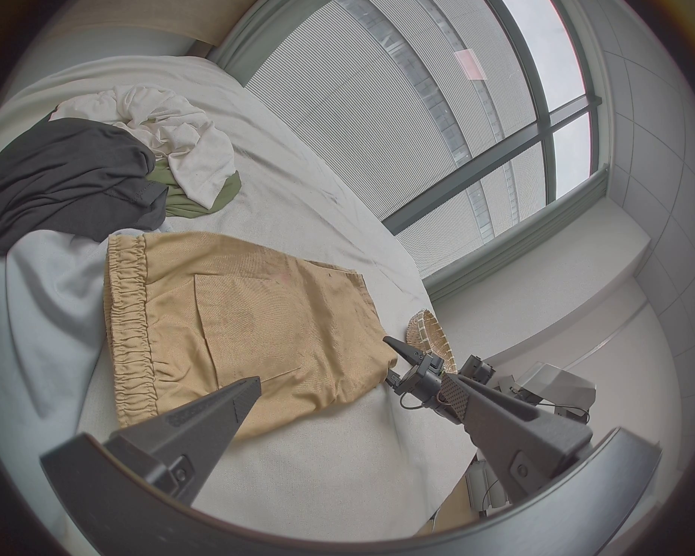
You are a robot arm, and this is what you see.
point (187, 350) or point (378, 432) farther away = point (378, 432)
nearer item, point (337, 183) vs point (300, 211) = point (300, 211)
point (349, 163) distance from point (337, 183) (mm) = 310
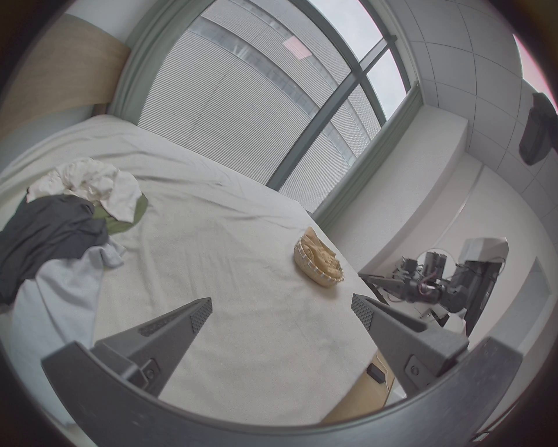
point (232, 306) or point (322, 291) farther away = point (322, 291)
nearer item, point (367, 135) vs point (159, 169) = point (159, 169)
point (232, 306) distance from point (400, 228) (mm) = 2008
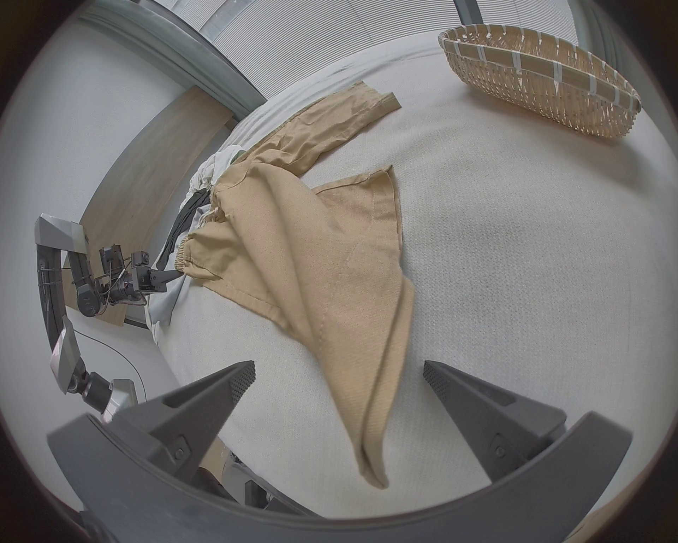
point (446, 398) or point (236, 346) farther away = point (236, 346)
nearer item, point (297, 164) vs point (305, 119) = point (297, 164)
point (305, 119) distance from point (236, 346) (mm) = 426
